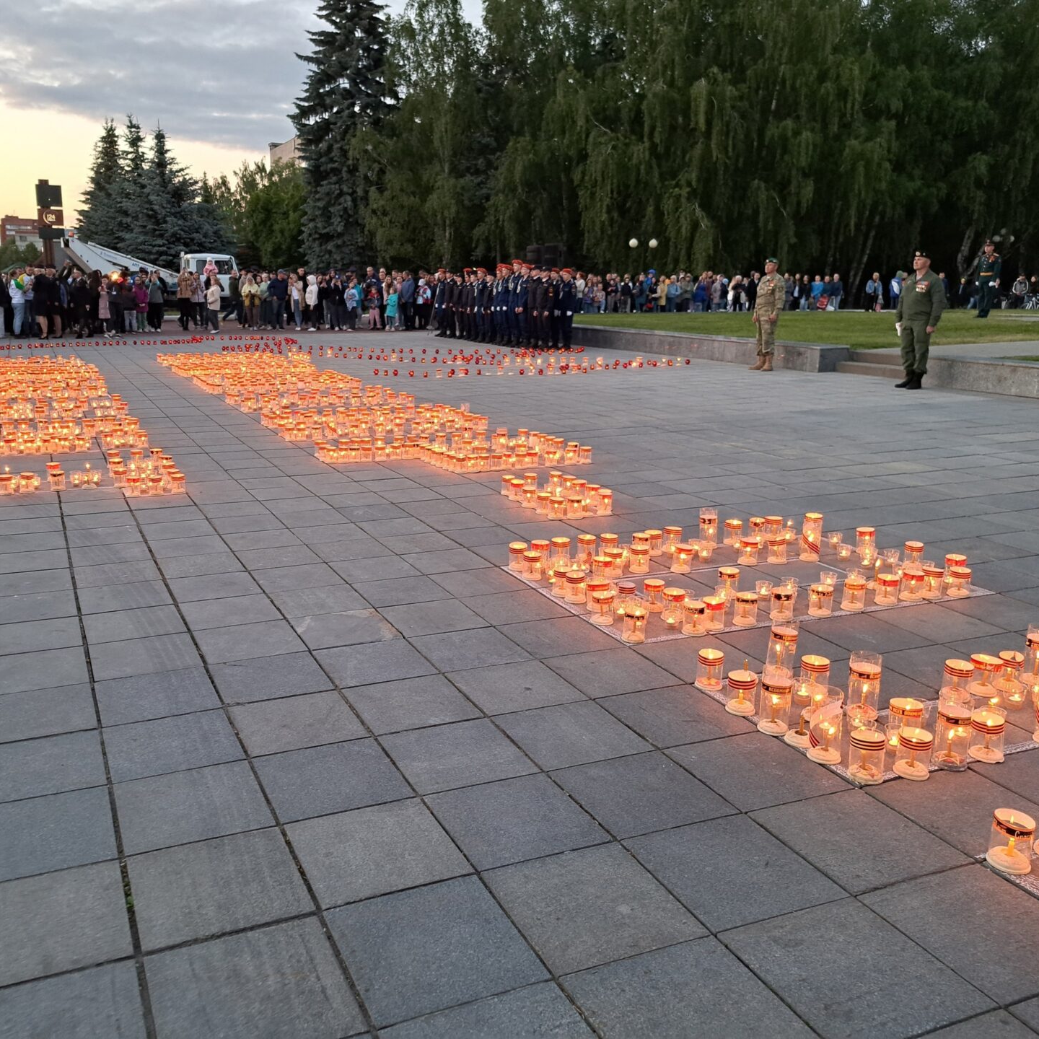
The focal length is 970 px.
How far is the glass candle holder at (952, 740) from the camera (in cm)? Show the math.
Edge pixels: (955, 703), (948, 769)
Physical span ≈ 23.4 cm
Apparent span = √((955 - 948)² + (769 - 703)²) = 66 px
Distance = focal length · physical span / apparent span = 970 · 23.4 / 66 = 343.9 cm
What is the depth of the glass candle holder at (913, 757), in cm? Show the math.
Edge pixels: (916, 727), (910, 779)
Physical span ≈ 18.5 cm
Apparent span = √((916 - 910)² + (779 - 727)²) = 52 px
Distance = focal length · physical span / apparent span = 970 · 18.5 / 52 = 345.1 cm
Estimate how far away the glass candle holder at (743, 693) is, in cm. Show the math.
Edge pixels: (745, 669), (741, 716)
Physical span ≈ 18.8 cm
Apparent span = √((745 - 741)² + (716 - 669)²) = 47 px
Distance = focal length · physical span / apparent span = 970 · 18.8 / 47 = 388.0 cm
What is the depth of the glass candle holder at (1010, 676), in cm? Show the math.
Edge pixels: (1006, 650), (1014, 709)
Physical span ≈ 24.5 cm
Apparent span = √((1014 - 1006)² + (709 - 650)²) = 60 px
Distance = focal length · physical span / apparent span = 970 · 24.5 / 60 = 396.1 cm
